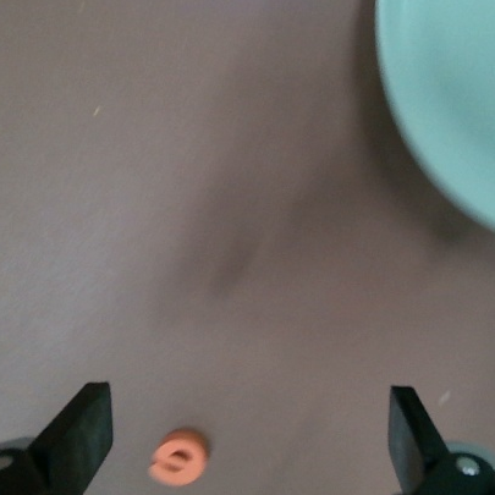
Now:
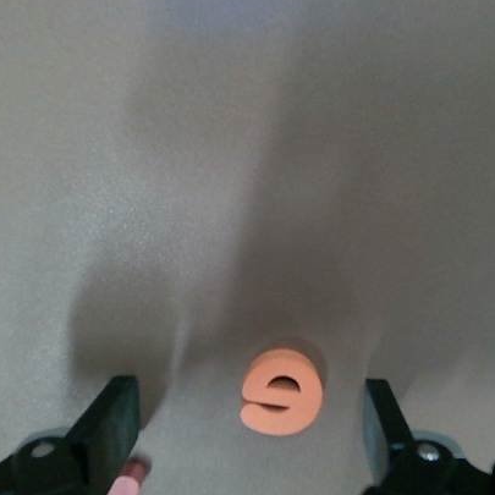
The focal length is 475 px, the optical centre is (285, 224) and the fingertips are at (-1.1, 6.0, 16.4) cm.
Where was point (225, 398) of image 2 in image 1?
[139, 458]
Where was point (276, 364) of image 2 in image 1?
[178, 444]
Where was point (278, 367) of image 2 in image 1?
[179, 445]
